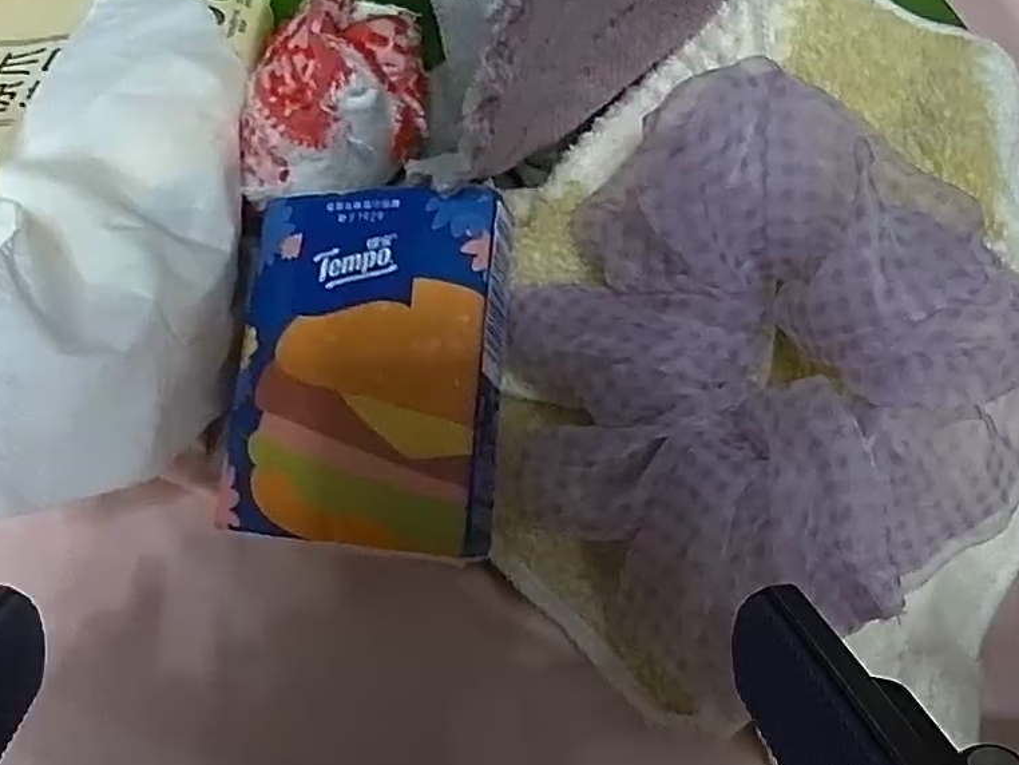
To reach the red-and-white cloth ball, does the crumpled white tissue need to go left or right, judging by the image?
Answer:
right
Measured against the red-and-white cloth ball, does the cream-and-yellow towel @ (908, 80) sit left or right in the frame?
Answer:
right
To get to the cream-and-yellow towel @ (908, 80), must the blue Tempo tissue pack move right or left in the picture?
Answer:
right
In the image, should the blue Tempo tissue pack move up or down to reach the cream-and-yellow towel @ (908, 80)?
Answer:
up
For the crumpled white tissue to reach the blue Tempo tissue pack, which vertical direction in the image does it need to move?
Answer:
down
